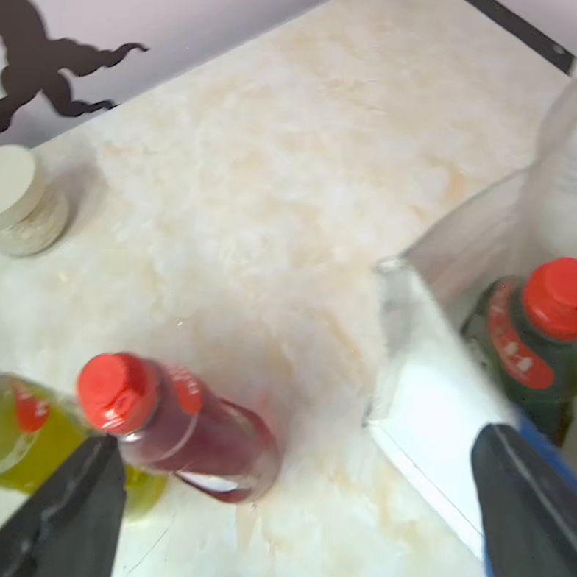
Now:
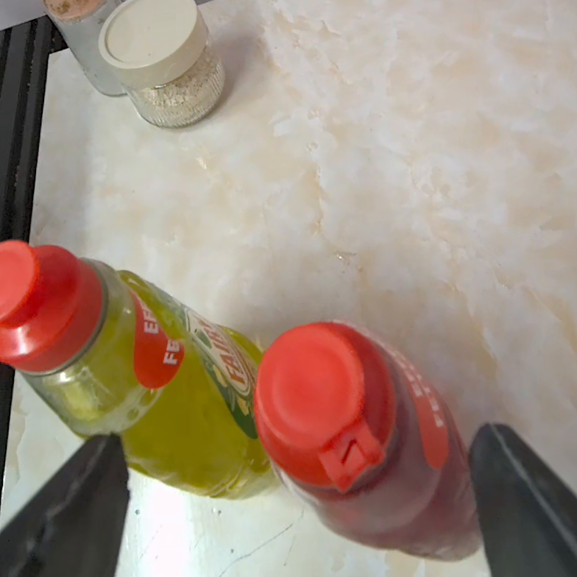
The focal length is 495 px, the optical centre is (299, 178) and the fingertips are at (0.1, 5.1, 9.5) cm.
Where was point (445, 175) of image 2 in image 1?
[246, 243]
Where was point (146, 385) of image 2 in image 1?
[27, 430]
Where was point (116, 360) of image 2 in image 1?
[5, 421]
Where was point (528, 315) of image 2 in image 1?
[309, 326]
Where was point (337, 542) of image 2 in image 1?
[199, 526]
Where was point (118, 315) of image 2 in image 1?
[2, 394]
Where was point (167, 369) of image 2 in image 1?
[39, 418]
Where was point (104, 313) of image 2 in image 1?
out of view
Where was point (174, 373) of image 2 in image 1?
[45, 420]
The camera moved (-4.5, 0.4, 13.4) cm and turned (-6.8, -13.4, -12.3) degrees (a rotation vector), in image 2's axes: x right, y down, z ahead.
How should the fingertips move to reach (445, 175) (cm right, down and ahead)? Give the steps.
In image 1: (246, 243)
Lens distortion: small
Corrected for the turn = (246, 243) rotated by (6.8, 13.4, 12.3) degrees = (355, 184)
Shift in x = 355 − 445 = -90 px
Pixels from centre = 355 − 299 = 56 px
Depth = (focal length × move right − pixels from centre × move ahead) / shift = (495 × (-4.5) − 56 × 13.4) / (-90) = (-2227.5 − 750.4) / (-90) = -2977.9 / (-90) = 33.1 cm
Right of the camera = (x − centre x) × depth / focal length = (445 − 299) × 33.1 / 495 = 9.8 cm
Down from the camera = (y − centre y) × depth / focal length = (175 − 178) × 33.1 / 495 = -0.2 cm
Offset = (right, down, depth) − fingertips = (9.8, -0.2, 33.1) − (0.1, 5.1, 9.5) = (9.7, -5.3, 23.6) cm
Between the fingers? no
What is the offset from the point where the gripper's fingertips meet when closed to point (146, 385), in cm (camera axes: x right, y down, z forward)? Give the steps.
In image 1: (27, 430)
Lens distortion: small, but non-square pixels can throw off triangulation
Estimated depth ≈ 14.6 cm
Right of the camera ≈ -4.5 cm
Down from the camera ≈ 5.7 cm
Offset = (right, down, depth) − fingertips = (-4.5, 5.7, 14.6) − (0.1, 5.1, 9.5) = (-4.6, 0.6, 5.1) cm
Between the fingers? no
